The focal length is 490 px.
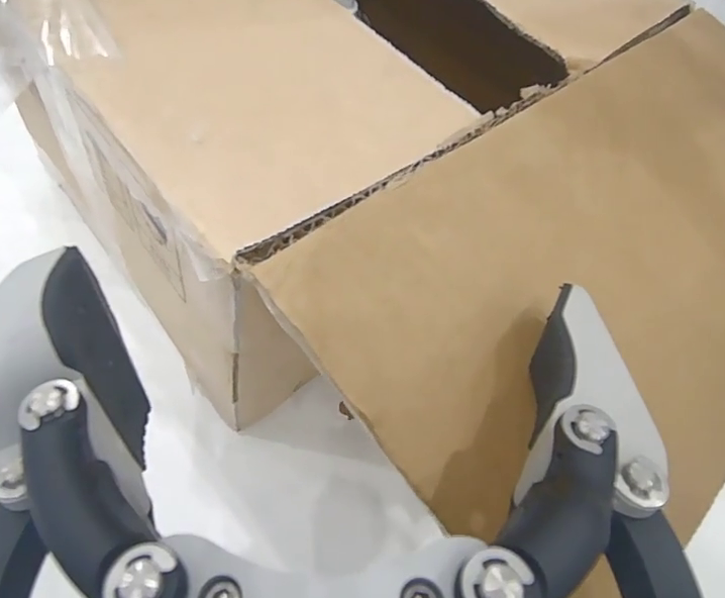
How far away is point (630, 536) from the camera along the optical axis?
8.3 cm

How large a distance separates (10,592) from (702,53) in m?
0.32

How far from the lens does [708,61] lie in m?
0.23

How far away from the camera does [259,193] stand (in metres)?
0.14

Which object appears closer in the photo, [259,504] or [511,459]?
[511,459]

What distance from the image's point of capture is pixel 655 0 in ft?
0.82

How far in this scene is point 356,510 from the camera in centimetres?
25.5

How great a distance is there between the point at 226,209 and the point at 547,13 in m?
0.19

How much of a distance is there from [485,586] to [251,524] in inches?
8.00

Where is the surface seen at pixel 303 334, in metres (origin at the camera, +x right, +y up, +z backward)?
(-0.015, -0.009, -0.122)

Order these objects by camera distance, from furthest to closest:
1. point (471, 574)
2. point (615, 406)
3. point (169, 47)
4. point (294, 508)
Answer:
point (294, 508)
point (169, 47)
point (615, 406)
point (471, 574)

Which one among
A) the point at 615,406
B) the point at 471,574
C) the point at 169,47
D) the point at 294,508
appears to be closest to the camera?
the point at 471,574

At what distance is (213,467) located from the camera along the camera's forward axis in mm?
249

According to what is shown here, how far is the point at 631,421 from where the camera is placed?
92 mm

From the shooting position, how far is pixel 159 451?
24.5 cm

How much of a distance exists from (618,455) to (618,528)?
0.49 inches

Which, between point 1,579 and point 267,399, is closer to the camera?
point 1,579

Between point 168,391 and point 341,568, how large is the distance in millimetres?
126

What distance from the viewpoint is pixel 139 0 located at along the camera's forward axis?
16.9cm

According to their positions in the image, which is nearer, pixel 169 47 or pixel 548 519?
pixel 548 519

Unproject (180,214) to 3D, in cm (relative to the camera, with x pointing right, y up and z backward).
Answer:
(-5.1, 2.4, -13.0)

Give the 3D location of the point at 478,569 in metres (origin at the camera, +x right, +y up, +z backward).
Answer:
(0.015, -0.035, -0.065)

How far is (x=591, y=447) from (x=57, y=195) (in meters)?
0.34
